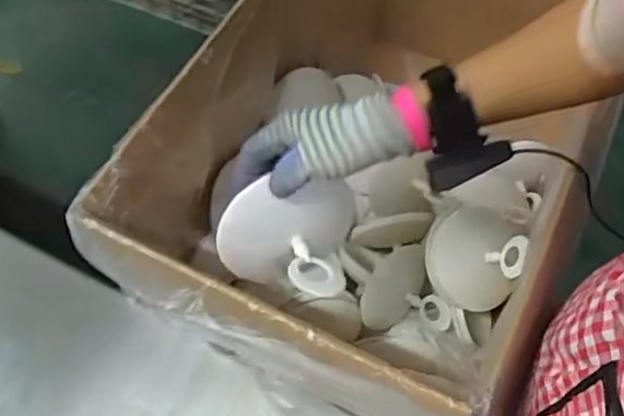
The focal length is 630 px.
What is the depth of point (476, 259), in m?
0.707
